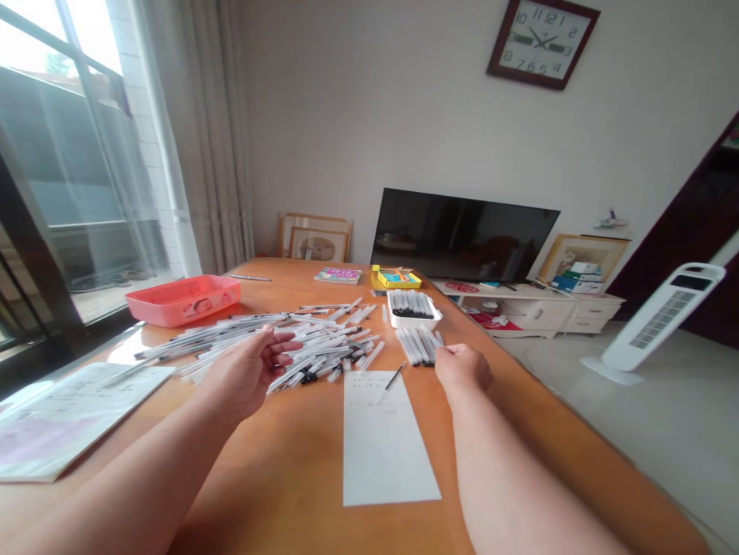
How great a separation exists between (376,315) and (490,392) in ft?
1.145

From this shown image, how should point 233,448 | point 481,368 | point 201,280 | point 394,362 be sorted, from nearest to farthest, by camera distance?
point 233,448
point 481,368
point 394,362
point 201,280

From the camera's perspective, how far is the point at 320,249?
1.796 meters

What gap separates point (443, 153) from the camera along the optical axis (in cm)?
163.2

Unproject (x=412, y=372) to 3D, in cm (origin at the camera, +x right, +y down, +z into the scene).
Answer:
(8.1, 23.8, 45.1)

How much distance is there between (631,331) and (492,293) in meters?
0.956

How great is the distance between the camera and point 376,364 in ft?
1.489

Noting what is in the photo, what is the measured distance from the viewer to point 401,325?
600 mm

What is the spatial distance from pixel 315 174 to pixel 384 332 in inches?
63.76

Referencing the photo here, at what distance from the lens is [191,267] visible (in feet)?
3.852

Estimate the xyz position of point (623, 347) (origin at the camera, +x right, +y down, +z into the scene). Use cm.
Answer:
(176.9, 65.0, 165.7)

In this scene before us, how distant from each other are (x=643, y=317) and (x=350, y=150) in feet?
7.929

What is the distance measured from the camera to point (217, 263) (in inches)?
47.55

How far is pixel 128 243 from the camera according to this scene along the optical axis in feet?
3.934

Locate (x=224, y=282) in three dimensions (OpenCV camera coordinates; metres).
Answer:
(-0.411, 0.021, 0.702)

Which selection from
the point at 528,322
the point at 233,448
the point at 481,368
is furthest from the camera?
the point at 528,322

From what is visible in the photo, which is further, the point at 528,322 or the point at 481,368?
the point at 528,322

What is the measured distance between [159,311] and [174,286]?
151 millimetres

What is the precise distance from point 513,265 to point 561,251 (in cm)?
53.9

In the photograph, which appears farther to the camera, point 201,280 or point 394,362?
point 201,280

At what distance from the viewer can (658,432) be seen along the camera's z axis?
67.01 inches

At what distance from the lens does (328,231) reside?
1.788 m

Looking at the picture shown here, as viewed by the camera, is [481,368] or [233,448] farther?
[481,368]
